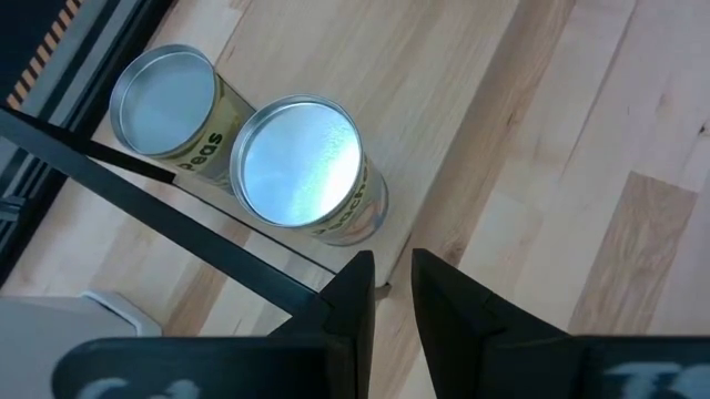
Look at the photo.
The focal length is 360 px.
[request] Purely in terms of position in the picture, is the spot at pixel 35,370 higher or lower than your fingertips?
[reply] The spot at pixel 35,370 is lower in the picture.
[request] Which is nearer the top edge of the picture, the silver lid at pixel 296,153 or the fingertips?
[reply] The silver lid at pixel 296,153 is closer to the top edge than the fingertips.
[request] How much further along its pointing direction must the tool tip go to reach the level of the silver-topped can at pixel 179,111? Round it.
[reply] About 11cm, forward only.
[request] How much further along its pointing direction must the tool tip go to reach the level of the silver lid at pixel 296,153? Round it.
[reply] About 8cm, forward only.
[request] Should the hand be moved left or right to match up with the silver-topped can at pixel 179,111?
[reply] Left, no doubt.
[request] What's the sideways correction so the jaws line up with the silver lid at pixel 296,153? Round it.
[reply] It comes to 4cm to the left.
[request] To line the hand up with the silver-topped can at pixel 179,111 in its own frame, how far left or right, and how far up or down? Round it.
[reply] Shift 11cm to the left and 4cm up.
